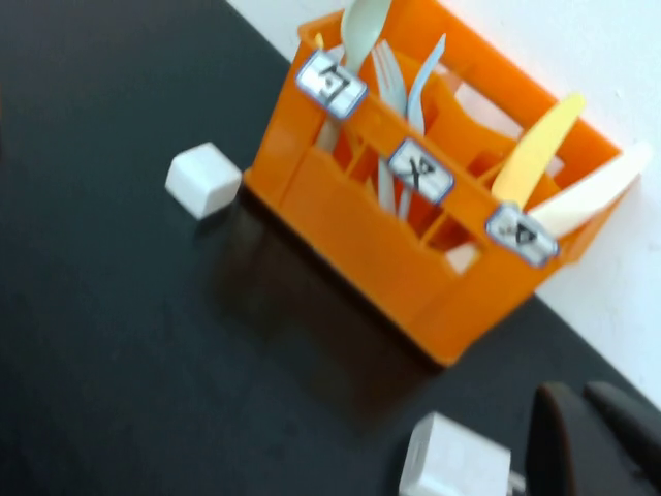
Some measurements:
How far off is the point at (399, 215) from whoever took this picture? ~0.387m
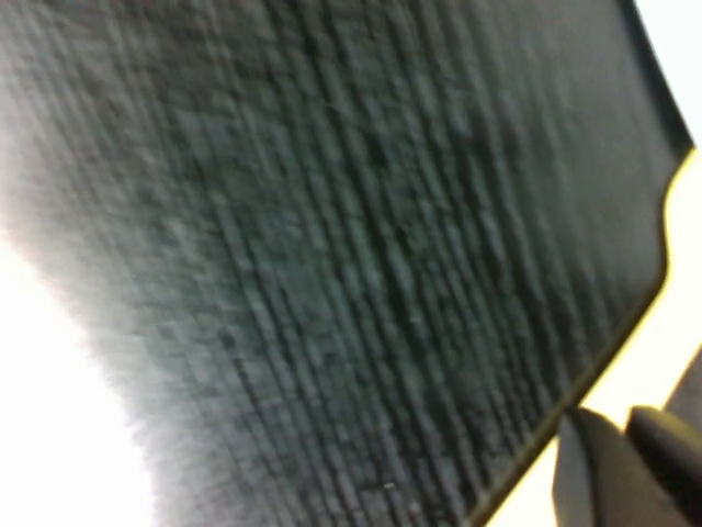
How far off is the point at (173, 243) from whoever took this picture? ~0.149m
